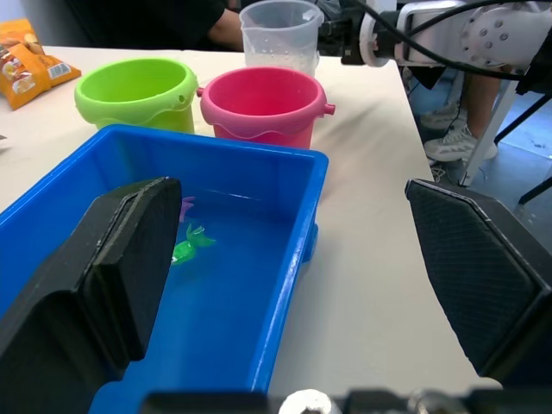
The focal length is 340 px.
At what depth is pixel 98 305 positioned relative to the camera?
57 millimetres

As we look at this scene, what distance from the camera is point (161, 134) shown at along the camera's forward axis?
285 mm

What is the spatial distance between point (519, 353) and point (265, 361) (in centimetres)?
11.3

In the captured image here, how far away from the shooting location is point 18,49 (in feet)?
1.638

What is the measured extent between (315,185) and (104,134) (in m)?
0.184

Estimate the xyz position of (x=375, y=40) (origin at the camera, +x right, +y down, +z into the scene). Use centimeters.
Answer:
(10.8, -17.7, 36.0)

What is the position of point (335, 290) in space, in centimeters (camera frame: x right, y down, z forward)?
(4.7, 6.7, 26.7)

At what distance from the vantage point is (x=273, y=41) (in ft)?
1.241

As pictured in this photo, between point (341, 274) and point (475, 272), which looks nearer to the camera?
point (475, 272)

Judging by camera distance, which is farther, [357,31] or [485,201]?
[357,31]

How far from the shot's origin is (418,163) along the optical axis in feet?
1.255

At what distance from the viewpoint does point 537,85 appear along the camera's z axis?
0.282 meters

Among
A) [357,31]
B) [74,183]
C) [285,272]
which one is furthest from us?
[357,31]

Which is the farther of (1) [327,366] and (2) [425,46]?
(2) [425,46]

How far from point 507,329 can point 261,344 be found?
117 mm

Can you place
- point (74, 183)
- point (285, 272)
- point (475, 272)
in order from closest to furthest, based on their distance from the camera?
point (475, 272)
point (285, 272)
point (74, 183)

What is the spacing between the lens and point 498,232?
0.064 m

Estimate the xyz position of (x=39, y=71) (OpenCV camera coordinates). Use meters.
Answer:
(-0.362, -0.205, 0.515)

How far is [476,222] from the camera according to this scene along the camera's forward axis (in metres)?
0.068

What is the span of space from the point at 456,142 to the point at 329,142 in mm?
1131

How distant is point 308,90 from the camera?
333mm

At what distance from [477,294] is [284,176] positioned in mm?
211

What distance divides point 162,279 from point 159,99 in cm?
26.3
